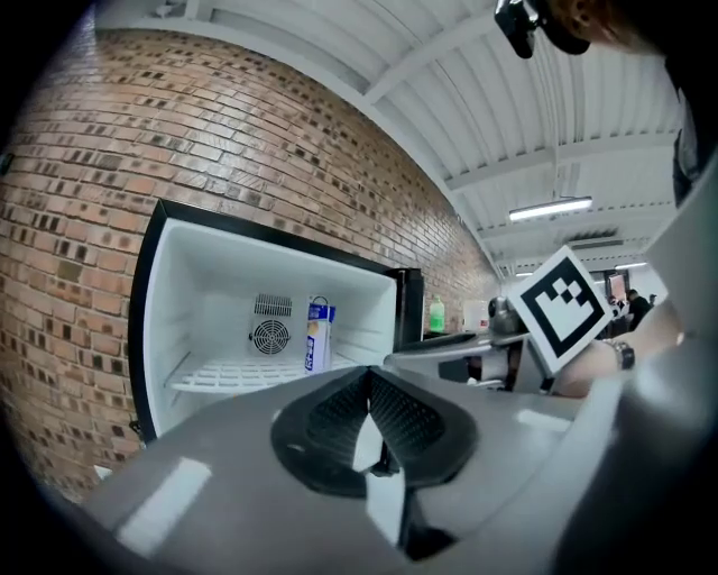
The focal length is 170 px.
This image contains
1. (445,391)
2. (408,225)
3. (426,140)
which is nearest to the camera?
(445,391)

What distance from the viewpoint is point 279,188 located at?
562mm

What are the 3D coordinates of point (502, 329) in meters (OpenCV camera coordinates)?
(0.125, 0.041, 0.127)

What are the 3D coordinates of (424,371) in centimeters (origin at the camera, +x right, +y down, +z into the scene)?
(5.2, 7.4, 13.1)

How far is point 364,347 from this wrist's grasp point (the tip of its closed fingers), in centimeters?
27.4

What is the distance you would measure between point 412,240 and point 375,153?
64.2 centimetres

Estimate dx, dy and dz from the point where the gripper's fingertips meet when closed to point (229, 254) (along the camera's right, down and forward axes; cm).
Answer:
(-20.5, -9.8, 9.9)

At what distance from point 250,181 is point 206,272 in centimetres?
41.1

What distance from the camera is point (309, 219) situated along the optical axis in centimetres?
64.1

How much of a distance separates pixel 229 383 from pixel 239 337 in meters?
0.16

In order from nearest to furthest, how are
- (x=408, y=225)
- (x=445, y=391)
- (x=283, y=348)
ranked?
(x=445, y=391), (x=283, y=348), (x=408, y=225)

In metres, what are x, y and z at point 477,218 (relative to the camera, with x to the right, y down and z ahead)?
(2.071, -1.212, 2.656)

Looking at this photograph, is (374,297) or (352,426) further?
(374,297)

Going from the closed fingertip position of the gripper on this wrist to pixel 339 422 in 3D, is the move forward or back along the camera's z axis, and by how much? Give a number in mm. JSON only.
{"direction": "back", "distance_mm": 36}

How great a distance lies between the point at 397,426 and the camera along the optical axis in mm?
75

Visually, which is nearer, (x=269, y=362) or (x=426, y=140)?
(x=269, y=362)

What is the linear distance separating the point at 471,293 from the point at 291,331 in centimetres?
244.4

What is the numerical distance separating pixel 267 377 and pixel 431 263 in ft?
4.35

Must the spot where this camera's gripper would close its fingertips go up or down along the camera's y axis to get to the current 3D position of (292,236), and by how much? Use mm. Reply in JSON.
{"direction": "up", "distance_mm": 119}

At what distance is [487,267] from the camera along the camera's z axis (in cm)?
319.3

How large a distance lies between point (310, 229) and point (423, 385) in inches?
26.51

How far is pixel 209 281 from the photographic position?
28.5cm

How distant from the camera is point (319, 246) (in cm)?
24.0

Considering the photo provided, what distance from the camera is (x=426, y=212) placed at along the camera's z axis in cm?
133.9

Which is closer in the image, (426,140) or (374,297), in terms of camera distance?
(374,297)

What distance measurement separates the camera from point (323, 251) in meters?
0.24

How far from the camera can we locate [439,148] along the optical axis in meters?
1.51
